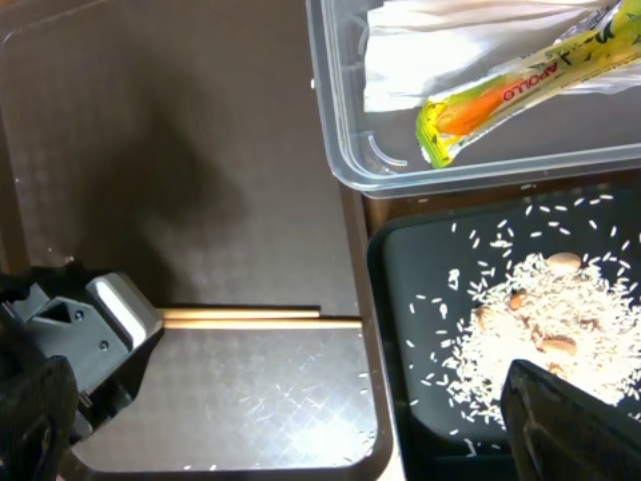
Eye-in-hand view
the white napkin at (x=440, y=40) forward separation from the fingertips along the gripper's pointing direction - 21.1cm
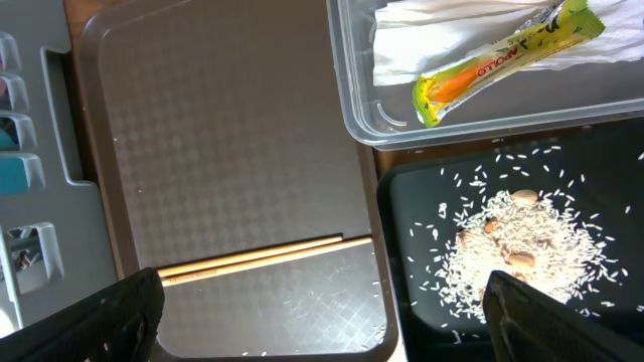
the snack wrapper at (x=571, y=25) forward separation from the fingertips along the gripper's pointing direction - 18.0cm
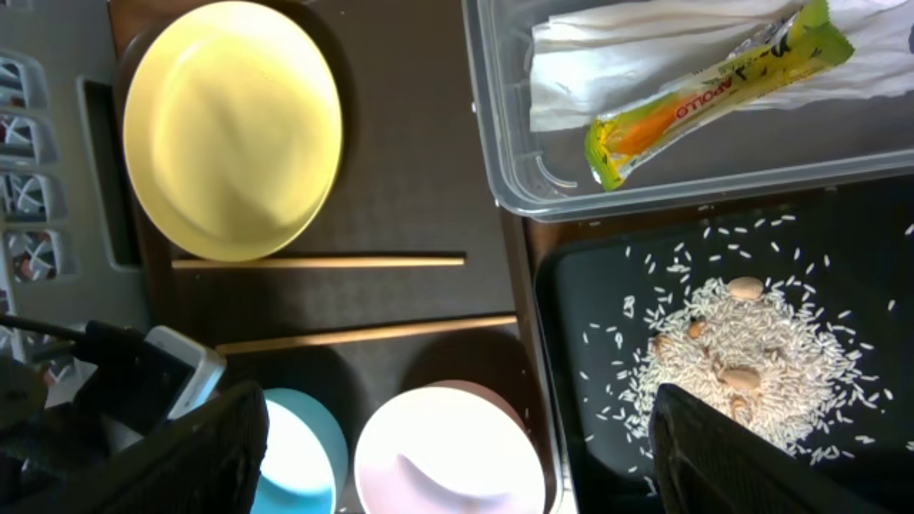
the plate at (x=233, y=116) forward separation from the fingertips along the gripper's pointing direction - 28.8cm
